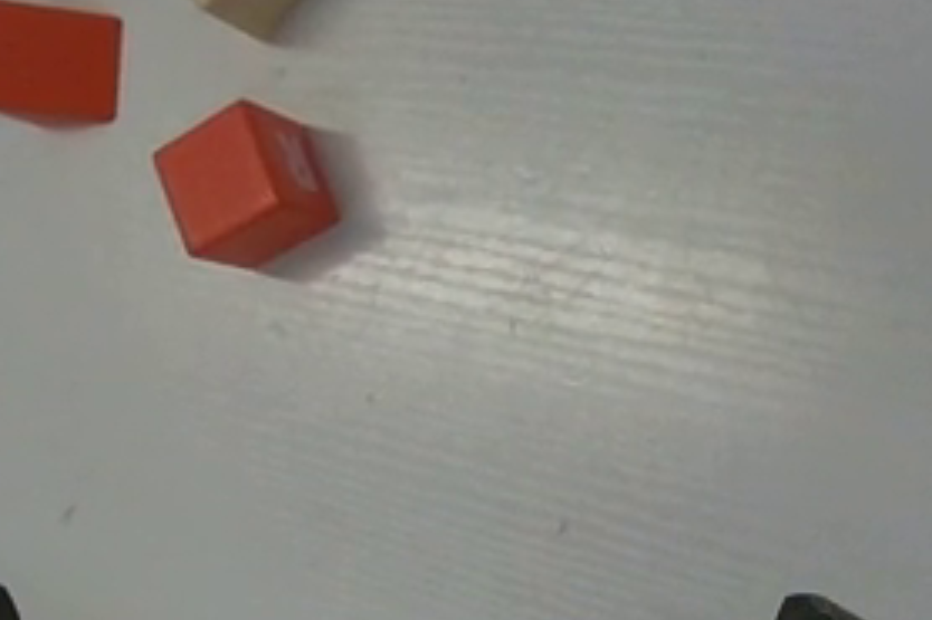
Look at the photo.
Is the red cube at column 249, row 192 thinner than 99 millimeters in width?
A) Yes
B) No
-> A)
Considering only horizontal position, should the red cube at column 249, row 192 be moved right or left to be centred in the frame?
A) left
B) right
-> B)
